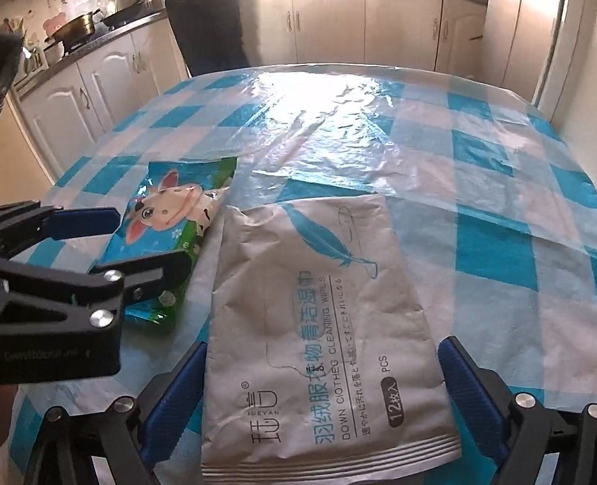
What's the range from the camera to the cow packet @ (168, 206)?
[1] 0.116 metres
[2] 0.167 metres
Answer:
2
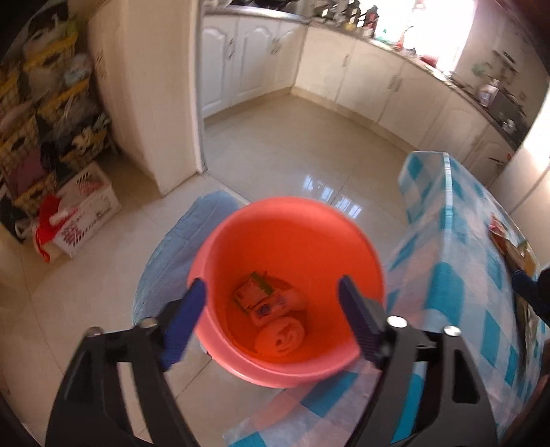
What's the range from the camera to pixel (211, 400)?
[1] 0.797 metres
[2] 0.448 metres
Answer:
2
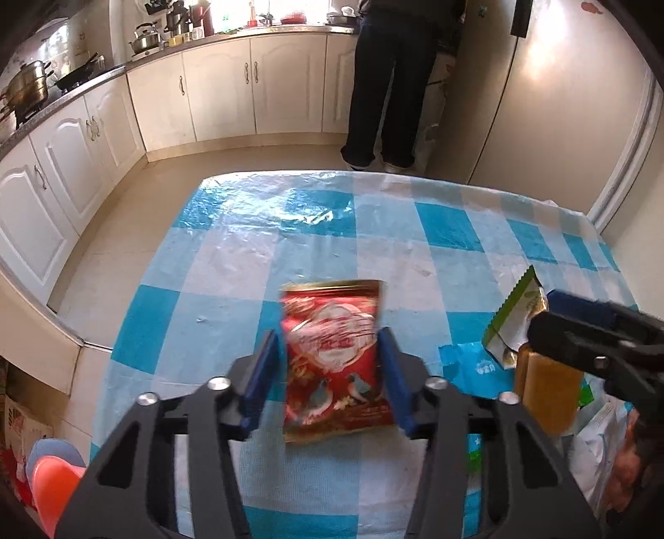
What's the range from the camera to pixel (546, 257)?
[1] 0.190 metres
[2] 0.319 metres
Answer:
1
